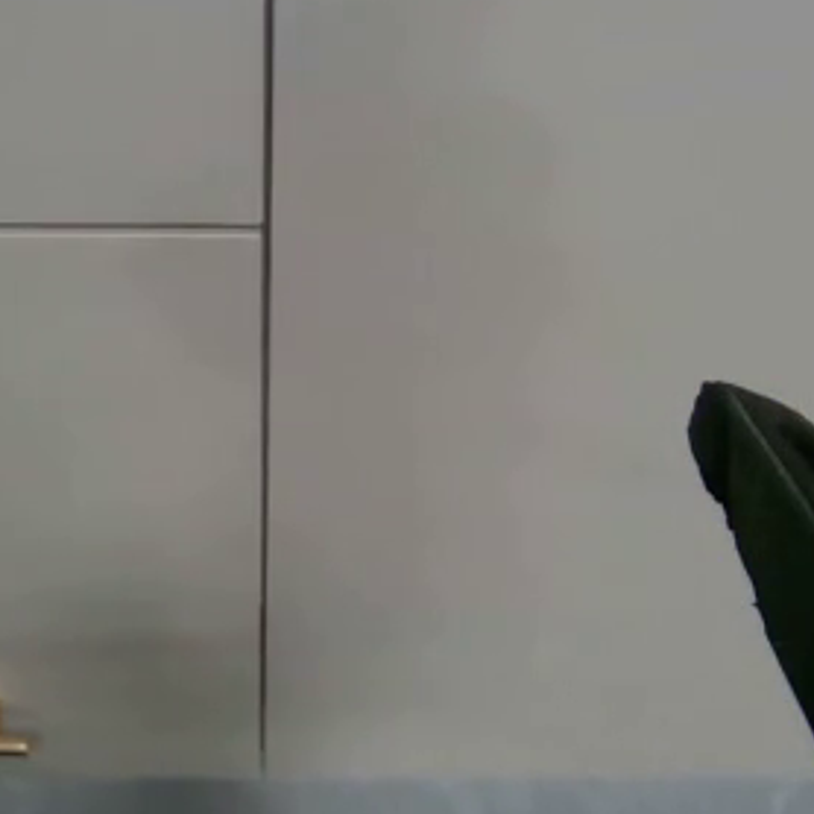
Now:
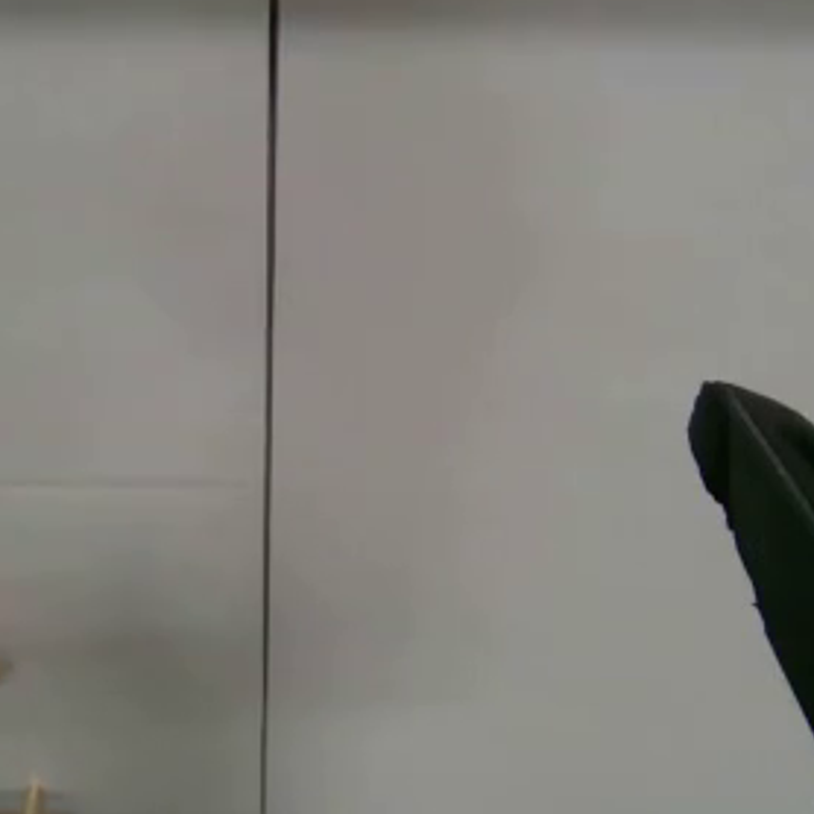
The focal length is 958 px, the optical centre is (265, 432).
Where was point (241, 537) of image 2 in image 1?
[226, 354]
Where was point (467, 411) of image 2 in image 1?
[528, 141]
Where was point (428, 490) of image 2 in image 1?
[470, 282]
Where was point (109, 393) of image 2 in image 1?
[41, 102]
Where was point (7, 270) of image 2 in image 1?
out of view
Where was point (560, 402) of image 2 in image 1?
[656, 125]
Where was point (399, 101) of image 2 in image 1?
out of view
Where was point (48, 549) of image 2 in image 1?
out of view
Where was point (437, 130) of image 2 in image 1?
out of view
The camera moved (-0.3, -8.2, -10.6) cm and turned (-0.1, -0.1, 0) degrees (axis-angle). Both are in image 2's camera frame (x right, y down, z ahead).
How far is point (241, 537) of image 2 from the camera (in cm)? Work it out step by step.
In image 1: (226, 354)
Lens distortion: small
With the camera's turn undone = (226, 354) rotated by (0.1, 0.1, 0) degrees = (228, 352)
Parallax in y = 352 - 537 = -185 px
Pixels from centre = 352 - 432 = -80 px
Depth = (focal length * move down - pixels from centre * move ahead) / parallax = (958 * (-8.2) - (-80) * (-10.6)) / (-185) = (-7855.6 - 848) / (-185) = -8703.6 / (-185) = 47.0 cm
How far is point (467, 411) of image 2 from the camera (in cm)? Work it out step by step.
In image 1: (528, 141)
Lens distortion: small
With the camera's turn undone = (528, 141) rotated by (0.1, 0.1, 0) degrees = (530, 139)
Parallax in y = 139 - 411 = -272 px
Pixels from centre = 139 - 432 = -293 px
Depth = (focal length * move down - pixels from centre * move ahead) / parallax = (958 * (-8.2) - (-293) * (-10.6)) / (-272) = (-7855.6 - 3105.8) / (-272) = -10961.4 / (-272) = 40.3 cm
